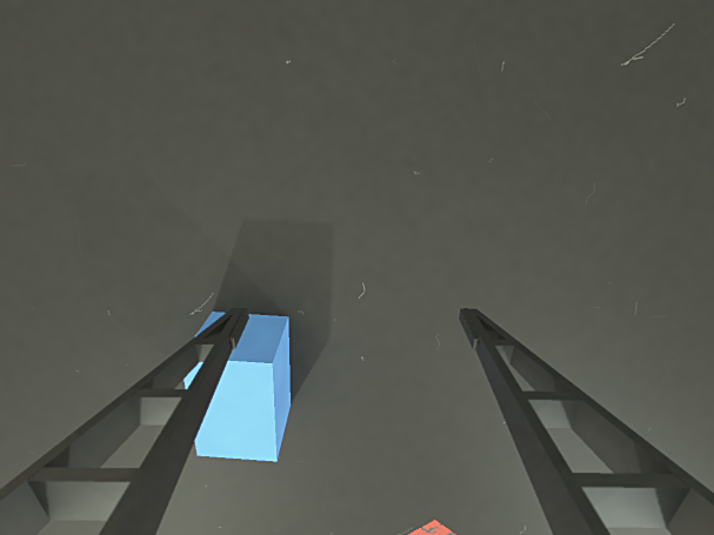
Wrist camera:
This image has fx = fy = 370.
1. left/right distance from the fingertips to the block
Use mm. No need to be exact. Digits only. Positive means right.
-63
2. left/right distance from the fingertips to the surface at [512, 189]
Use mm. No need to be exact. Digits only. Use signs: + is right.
+94
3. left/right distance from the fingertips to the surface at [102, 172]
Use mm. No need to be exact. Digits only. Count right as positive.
-153
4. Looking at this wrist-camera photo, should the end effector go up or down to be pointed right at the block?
down
